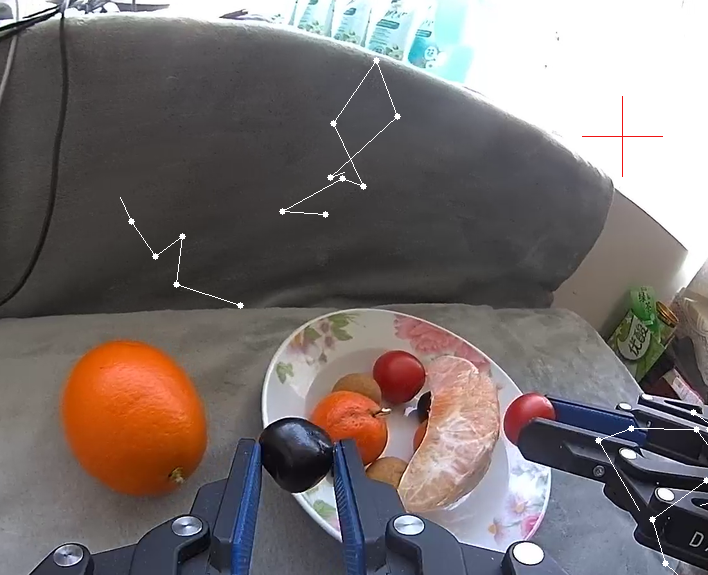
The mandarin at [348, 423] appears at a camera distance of 0.17 m.
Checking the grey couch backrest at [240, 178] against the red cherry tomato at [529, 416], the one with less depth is the red cherry tomato.
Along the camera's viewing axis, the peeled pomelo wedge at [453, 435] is 0.17 m out.
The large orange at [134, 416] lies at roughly 0.12 m from the camera.
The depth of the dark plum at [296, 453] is 0.11 m.
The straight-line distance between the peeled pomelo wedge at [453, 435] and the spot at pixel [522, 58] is 1.44 m.
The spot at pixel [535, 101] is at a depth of 1.26 m.
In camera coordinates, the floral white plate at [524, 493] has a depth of 0.19 m.
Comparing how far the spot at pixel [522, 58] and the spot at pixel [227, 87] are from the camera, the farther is the spot at pixel [522, 58].
